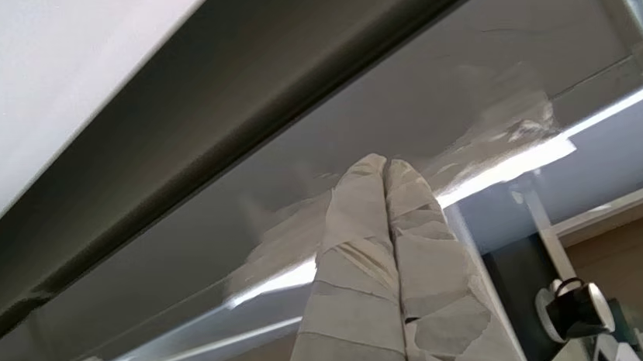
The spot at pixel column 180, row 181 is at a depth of 7 in.
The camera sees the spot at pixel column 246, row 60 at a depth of 6 in.
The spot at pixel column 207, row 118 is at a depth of 7 in.
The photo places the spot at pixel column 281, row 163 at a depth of 7 in.
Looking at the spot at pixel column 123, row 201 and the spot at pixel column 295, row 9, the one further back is the spot at pixel column 123, row 201.
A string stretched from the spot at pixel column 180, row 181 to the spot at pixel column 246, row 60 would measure 2 in.
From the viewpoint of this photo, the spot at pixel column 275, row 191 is 7 in away.
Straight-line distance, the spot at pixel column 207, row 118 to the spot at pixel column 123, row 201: 2 in.
